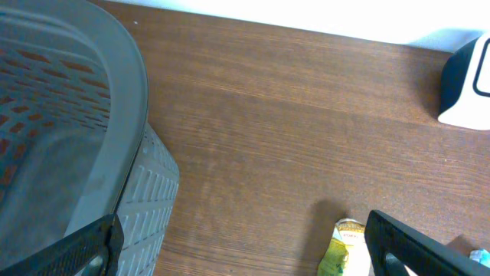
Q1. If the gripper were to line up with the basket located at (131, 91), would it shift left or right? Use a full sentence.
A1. Relative to the gripper, the basket located at (131, 91) is on the left.

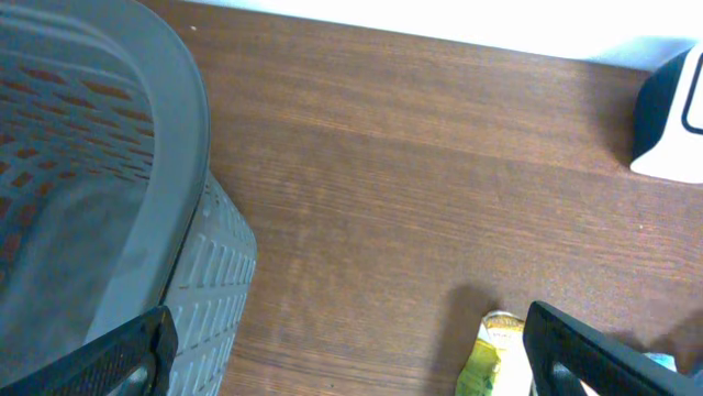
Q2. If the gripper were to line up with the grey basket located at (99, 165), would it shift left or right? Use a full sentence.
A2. Relative to the gripper, the grey basket located at (99, 165) is on the left.

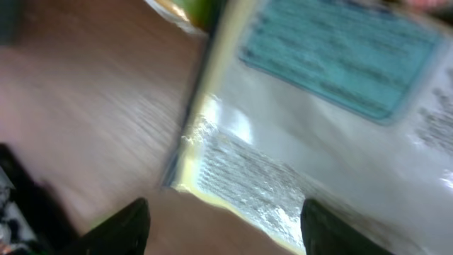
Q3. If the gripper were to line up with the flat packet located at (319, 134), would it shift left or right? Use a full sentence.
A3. Relative to the gripper, the flat packet located at (319, 134) is on the right.

